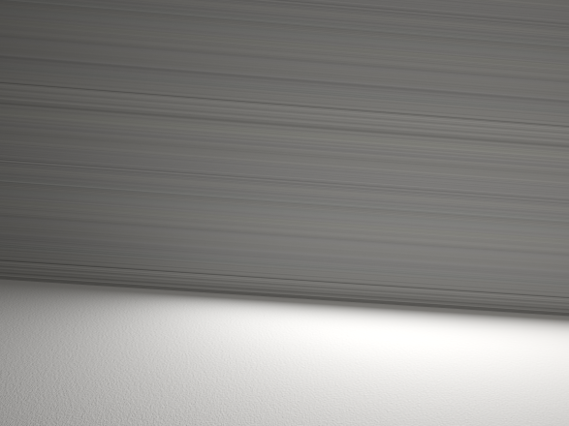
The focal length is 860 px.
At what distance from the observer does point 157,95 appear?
4.12 m

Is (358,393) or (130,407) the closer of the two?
(130,407)

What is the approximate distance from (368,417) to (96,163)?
1.97 m

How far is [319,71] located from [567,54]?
48.3 inches

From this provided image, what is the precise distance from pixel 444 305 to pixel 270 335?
3.59ft

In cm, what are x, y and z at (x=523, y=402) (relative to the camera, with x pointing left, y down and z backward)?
(-87, 69, -316)

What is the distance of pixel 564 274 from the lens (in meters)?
4.37

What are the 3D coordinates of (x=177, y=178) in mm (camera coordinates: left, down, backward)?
(522, -170, -4194)

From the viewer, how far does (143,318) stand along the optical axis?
3.80 m

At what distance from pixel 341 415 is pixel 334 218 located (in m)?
1.51

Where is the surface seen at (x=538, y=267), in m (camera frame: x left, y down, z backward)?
(-1.28, 0.27, -4.35)

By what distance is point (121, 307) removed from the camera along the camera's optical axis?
155 inches

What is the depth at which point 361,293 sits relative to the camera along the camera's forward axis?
4335mm

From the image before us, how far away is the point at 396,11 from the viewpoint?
162 inches

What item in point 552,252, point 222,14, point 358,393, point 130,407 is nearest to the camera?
point 130,407

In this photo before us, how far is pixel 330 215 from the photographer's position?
4260 millimetres

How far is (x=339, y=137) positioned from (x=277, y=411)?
1.69 m

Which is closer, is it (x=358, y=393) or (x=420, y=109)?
(x=358, y=393)

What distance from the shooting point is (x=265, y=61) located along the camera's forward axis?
4.12 meters

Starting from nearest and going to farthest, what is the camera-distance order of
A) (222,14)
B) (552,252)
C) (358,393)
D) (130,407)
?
1. (130,407)
2. (358,393)
3. (222,14)
4. (552,252)

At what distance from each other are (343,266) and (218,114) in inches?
38.6

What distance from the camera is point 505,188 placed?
4.28 m

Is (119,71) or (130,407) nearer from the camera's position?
(130,407)
